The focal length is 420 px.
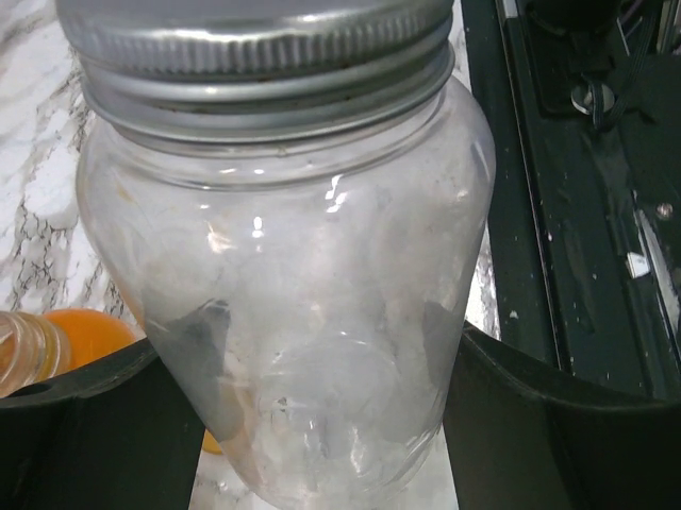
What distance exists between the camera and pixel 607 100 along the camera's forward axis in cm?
30.4

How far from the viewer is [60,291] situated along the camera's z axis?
0.293 meters

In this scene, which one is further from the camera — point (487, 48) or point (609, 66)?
point (487, 48)

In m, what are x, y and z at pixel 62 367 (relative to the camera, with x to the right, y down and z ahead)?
(-0.116, 0.044, 0.171)

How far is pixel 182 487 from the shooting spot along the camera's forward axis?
10.9 centimetres

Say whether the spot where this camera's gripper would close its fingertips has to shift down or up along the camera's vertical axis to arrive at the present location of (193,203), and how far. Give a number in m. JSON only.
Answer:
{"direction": "up", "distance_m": 0.025}

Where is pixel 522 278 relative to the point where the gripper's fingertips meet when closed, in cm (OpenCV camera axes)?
(12.5, -0.6, 12.4)

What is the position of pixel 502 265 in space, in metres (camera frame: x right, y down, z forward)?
(0.106, 0.003, 0.276)

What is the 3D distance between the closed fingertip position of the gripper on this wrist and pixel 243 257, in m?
0.102

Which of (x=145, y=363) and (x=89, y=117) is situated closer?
(x=145, y=363)

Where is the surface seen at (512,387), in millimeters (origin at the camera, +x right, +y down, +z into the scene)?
(31, 24, 77)

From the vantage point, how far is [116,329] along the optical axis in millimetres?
201

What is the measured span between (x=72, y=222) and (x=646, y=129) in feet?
1.411

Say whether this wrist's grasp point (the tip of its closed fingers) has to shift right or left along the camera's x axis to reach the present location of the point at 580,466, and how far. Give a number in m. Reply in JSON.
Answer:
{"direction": "right", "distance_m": 0.039}

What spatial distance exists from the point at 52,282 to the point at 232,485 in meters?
0.194

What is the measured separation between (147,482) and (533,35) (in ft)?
1.283

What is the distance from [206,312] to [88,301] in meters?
0.285

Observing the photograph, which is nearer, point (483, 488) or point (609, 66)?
point (483, 488)

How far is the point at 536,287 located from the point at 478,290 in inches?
1.58

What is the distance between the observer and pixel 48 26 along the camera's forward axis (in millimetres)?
402

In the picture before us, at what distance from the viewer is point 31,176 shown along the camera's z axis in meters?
0.334

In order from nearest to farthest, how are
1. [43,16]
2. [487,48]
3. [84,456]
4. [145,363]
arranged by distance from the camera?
[84,456] < [145,363] < [487,48] < [43,16]

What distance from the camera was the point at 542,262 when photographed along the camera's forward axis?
0.278 meters

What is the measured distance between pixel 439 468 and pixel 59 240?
0.307 meters

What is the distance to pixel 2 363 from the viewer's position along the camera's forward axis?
0.162 metres

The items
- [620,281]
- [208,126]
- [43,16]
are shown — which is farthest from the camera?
[43,16]

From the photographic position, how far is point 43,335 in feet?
0.553
